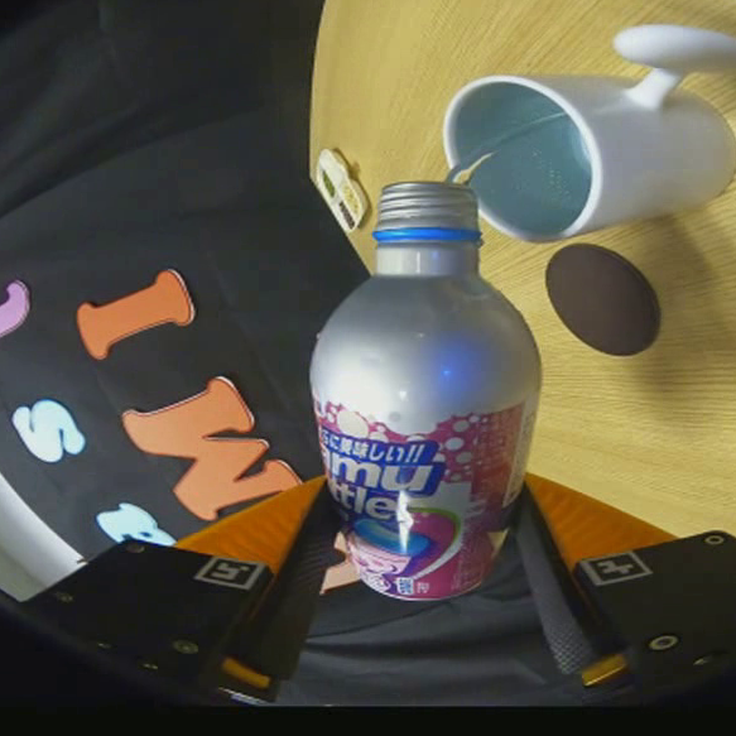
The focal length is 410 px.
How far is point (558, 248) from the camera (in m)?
0.236
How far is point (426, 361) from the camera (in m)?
0.094
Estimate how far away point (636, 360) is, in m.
0.223
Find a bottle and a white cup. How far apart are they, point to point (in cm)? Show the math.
Bottle: at (426, 360), depth ≈ 9.4 cm
White cup: at (610, 148), depth ≈ 9.2 cm
Difference in the image plane ≈ 8.3 cm
Depth difference = 9.4 - 9.2 = 0.2 cm
Distance = √(difference in the image plane² + depth difference²) = √(8.3² + 0.2²) = 8.3 cm
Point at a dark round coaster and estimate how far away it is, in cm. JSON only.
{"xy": [599, 290], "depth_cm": 22.0}
